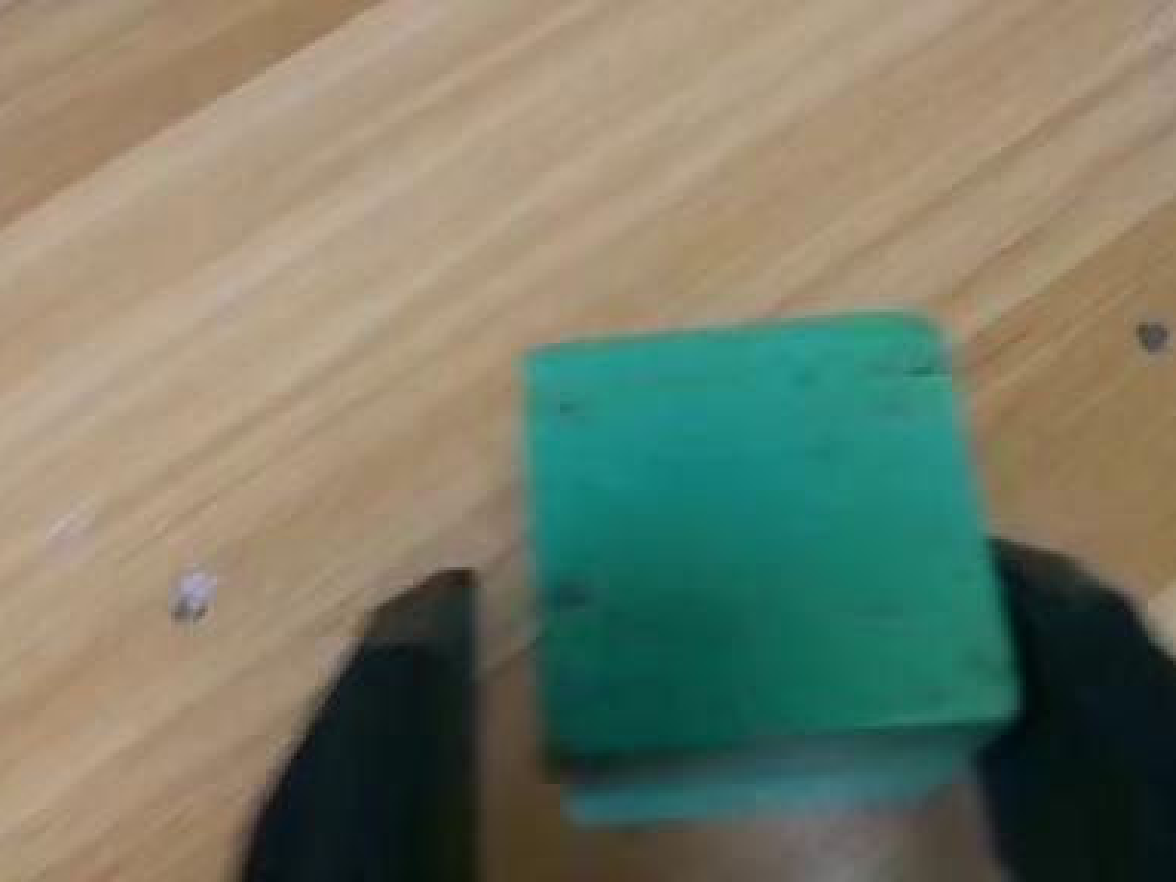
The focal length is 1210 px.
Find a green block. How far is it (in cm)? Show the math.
Location: (776, 629)
Edge pixels: (539, 588), (990, 547)
Size in pixels = sqrt((990 - 539)^2 + (588 - 547)^2) = 453 px
True size: about 4.0 cm
Distance = focal length * true size / size in pixels = 1210 * 4.0 / 453 = 10.7 cm
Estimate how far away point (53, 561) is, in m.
0.15
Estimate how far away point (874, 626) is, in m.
0.10
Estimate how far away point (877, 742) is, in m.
0.11
